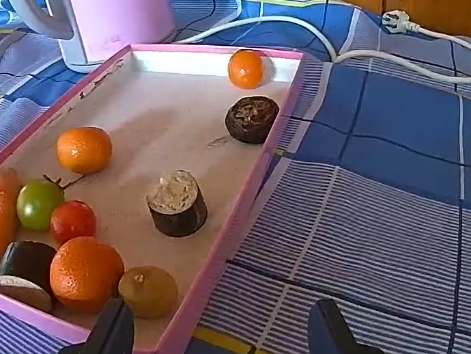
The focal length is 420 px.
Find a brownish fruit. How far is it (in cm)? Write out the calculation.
Pixel: (150, 291)
Edge pixels: (149, 265), (149, 320)
Span in the image = 320 - 265 = 55 px
Real span ≈ 2.7 cm
Depth = focal length * real span / span in the image = 420 * 2.7 / 55 = 20.6 cm
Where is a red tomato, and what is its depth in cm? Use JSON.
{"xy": [72, 219], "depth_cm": 23.6}
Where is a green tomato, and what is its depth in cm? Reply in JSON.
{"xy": [36, 206], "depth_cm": 24.5}
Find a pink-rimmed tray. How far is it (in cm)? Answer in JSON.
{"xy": [183, 117], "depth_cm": 34.6}
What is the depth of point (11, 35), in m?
0.592
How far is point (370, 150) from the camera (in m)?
0.304
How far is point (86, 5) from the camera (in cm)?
39.2
